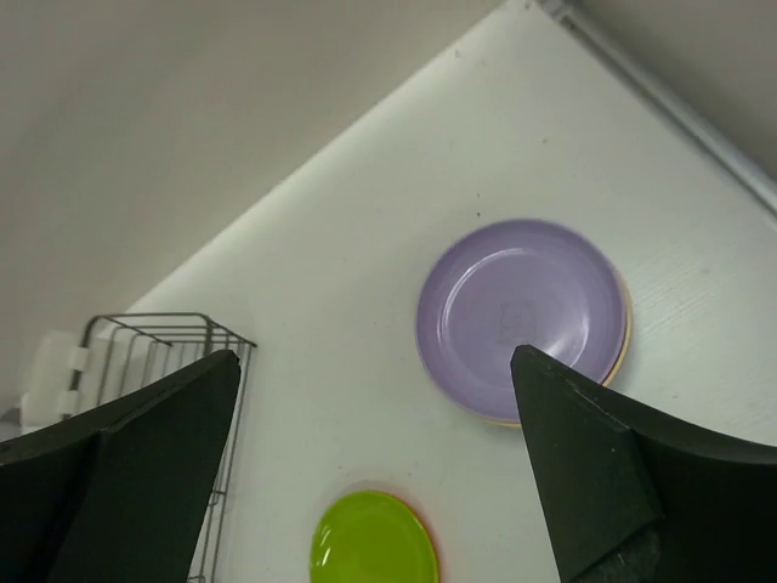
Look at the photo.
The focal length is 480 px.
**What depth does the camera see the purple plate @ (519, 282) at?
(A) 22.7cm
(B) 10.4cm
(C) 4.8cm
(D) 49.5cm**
D

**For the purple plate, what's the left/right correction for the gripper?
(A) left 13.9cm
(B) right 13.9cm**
B

